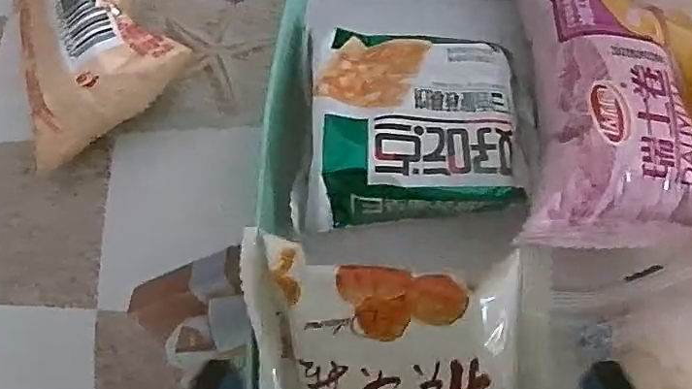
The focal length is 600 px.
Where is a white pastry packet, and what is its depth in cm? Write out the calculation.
Pixel: (375, 362)
Edge pixels: (258, 354), (514, 354)
Apparent span = 514 − 258 = 256 px
Real span ≈ 6.3 cm
Distance from the camera = focal length × real span / apparent span = 600 × 6.3 / 256 = 14.8 cm
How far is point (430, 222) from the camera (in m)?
0.181
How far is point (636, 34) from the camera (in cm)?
16.2
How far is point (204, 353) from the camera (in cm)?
17.0
